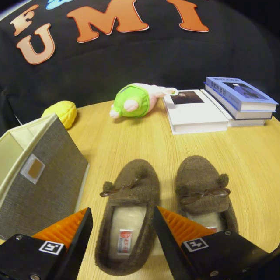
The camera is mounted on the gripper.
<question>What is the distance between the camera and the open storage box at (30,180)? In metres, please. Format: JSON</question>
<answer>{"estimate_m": 0.151}</answer>
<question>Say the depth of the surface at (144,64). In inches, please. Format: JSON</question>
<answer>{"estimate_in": 23.7}</answer>
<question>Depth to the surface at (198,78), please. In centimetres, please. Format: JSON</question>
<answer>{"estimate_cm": 62.0}</answer>
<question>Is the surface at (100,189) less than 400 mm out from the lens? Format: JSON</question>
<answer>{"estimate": true}</answer>
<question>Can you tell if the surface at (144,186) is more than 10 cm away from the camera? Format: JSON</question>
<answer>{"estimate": true}</answer>
